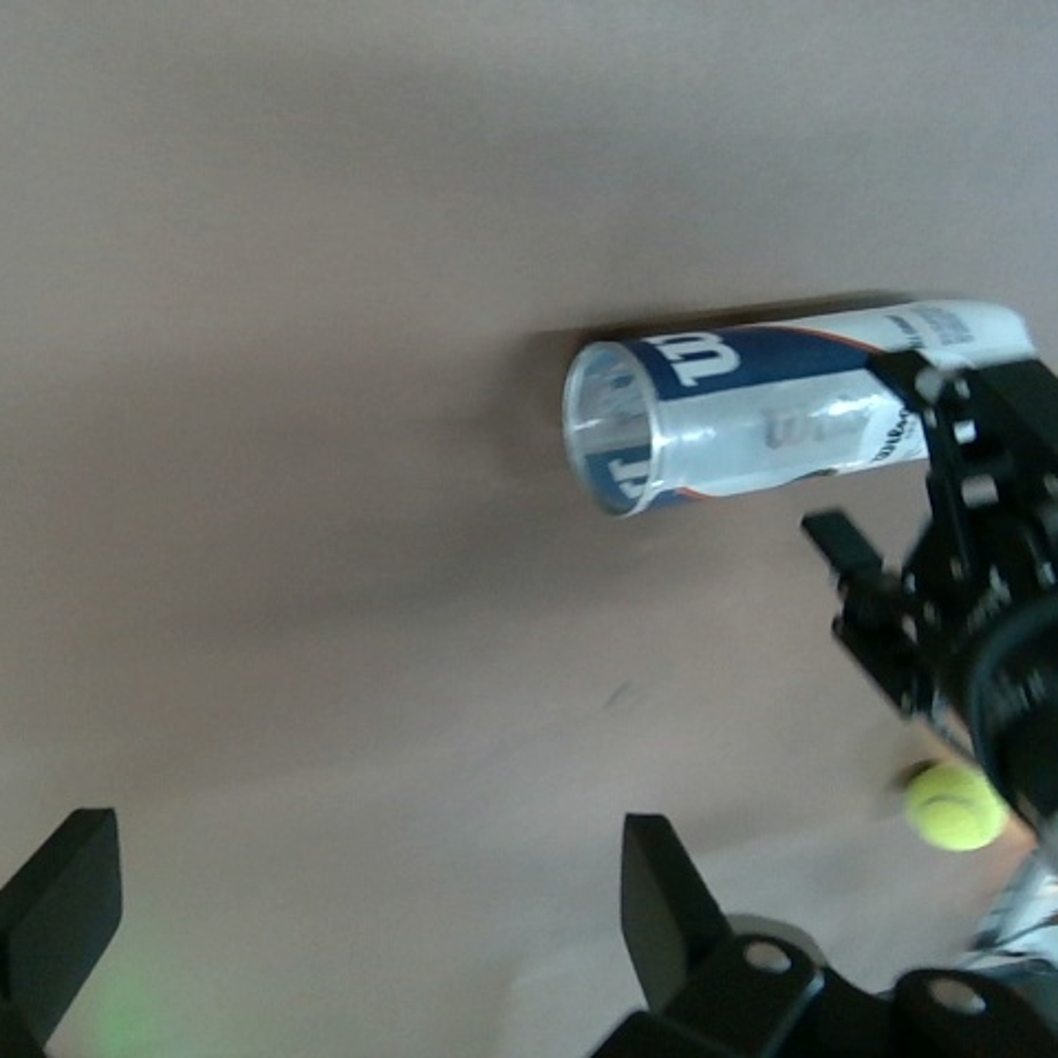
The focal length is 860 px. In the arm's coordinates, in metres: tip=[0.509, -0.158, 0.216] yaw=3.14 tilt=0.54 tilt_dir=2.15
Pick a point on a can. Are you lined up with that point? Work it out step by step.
Can: pixel (770, 413)
Going straight down, the gripper lands at: (221, 428)
Offset right in the image ≈ 0.214 m
Offset up in the image ≈ 0.000 m
Image right, in the arm's axes = (cos(yaw), sin(yaw)) = (cos(3.14), sin(3.14)) = (-1.000, 0.002)
Image up, in the arm's axes = (-sin(yaw), cos(yaw)) = (-0.002, -1.000)
Move = offset right · image right + offset up · image up = 0.214 · (-1.000, 0.002) + 0.000 · (-0.002, -1.000) = (-0.214, 0.000) m
New position = tip + move = (0.509, -0.158) + (-0.214, 0.000) = (0.295, -0.158) m
Distance to move = √((-0.214)² + 0.000²) = 0.214 m
Lined up (within 0.02 m)? 0.214 ≥ 0.02, so no
